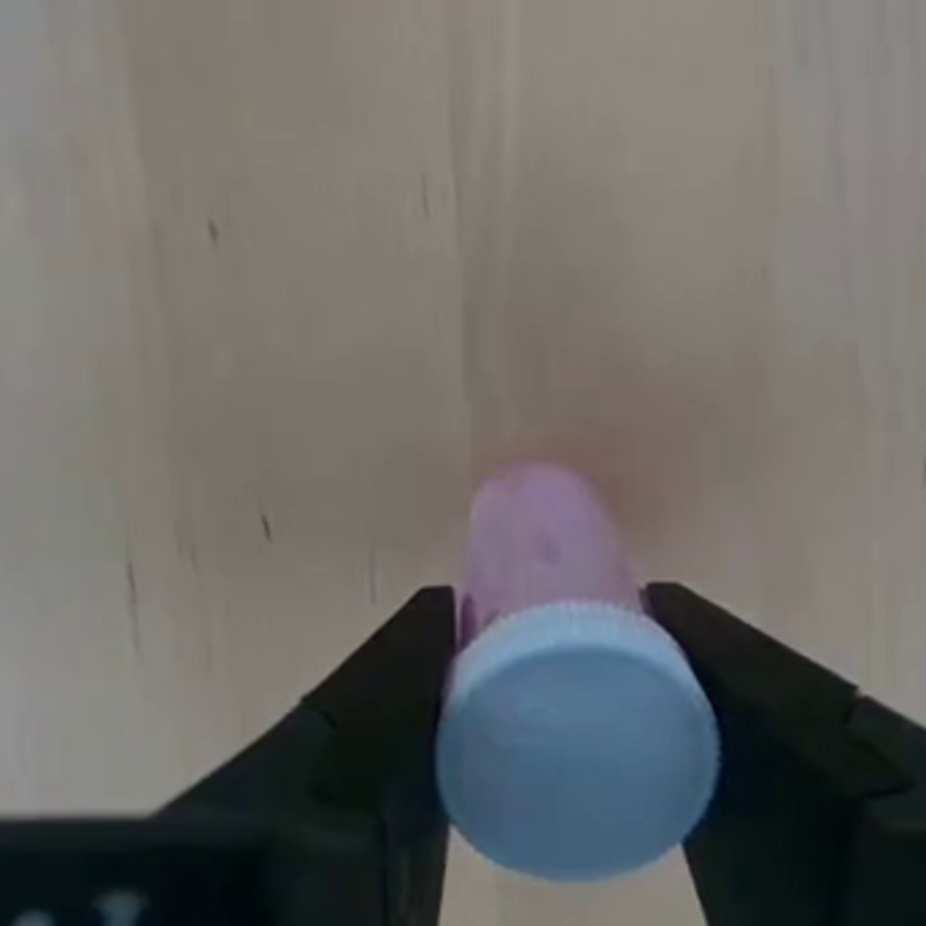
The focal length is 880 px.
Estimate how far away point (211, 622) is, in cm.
14.7
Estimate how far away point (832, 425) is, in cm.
13.5
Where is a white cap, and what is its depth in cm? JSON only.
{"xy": [581, 751], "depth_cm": 8.0}
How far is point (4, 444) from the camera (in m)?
0.142
